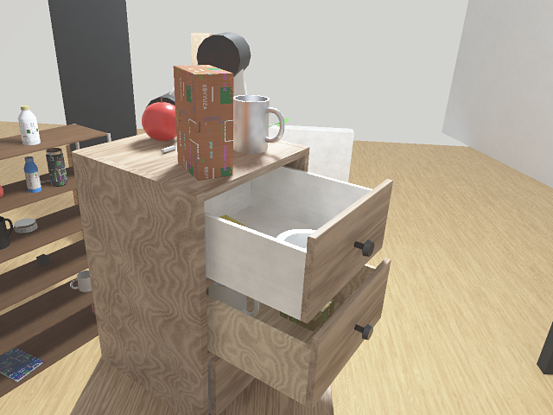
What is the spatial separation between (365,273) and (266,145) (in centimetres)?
31.8

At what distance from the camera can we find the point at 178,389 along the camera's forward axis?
85.8cm

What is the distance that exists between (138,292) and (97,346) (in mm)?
1474

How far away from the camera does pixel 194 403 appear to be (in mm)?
840

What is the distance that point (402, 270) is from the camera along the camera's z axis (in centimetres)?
282.6

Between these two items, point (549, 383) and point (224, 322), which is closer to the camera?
point (224, 322)

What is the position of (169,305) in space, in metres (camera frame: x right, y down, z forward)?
(-0.187, 0.172, 0.783)

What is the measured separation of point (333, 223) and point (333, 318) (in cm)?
15.8

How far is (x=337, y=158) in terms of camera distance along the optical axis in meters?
2.794

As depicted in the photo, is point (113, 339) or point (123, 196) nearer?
point (123, 196)

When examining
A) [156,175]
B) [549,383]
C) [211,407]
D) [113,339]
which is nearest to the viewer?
[156,175]

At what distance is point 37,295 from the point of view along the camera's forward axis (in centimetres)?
241.7

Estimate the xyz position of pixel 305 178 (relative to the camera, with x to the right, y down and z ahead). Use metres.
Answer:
(0.058, -0.058, 0.891)

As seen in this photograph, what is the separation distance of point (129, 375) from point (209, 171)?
528mm

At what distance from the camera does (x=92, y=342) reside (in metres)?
2.107

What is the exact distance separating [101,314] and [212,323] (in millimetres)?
306

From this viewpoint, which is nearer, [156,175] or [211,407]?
[156,175]

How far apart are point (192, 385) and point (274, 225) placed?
0.341 meters

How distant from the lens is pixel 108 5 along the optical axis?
2262 millimetres

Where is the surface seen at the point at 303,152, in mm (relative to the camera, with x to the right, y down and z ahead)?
(54, -109, 886)

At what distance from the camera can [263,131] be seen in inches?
32.97

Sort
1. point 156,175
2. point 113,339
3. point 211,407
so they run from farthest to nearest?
point 113,339 → point 211,407 → point 156,175

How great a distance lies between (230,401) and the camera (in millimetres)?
887
